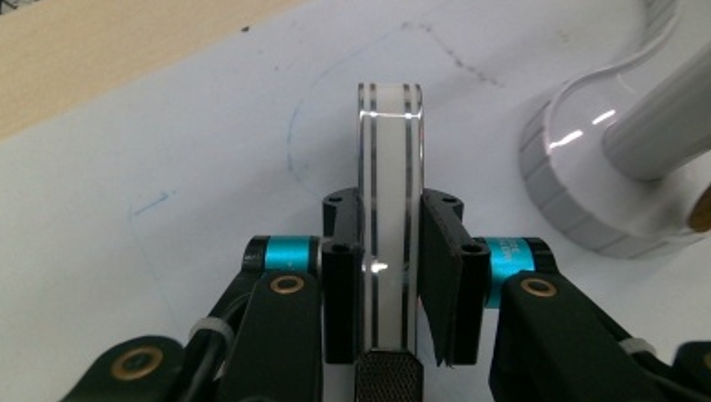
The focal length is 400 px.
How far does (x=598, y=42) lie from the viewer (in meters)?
0.147

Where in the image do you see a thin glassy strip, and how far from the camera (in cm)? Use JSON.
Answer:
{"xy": [390, 141], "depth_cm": 9.4}

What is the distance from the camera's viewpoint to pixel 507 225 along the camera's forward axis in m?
0.123

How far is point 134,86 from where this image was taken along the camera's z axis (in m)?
0.139

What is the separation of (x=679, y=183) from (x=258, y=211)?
123 mm

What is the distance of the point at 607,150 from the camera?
115mm

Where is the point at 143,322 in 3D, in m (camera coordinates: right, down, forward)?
(-0.060, 0.035, 0.111)

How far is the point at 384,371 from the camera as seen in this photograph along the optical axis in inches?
3.13

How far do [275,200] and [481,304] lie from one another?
7.3 cm

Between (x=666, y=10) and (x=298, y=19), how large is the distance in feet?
0.430

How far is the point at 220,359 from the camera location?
0.061m

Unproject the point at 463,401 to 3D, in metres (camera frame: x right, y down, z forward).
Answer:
(0.029, 0.054, 0.105)

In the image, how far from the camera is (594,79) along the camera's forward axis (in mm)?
126

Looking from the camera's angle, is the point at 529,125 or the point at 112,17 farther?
the point at 112,17

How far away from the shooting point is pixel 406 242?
3.55 inches

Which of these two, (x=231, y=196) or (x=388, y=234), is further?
(x=231, y=196)

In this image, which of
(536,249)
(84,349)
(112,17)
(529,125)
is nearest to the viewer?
(536,249)

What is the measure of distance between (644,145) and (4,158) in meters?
0.193
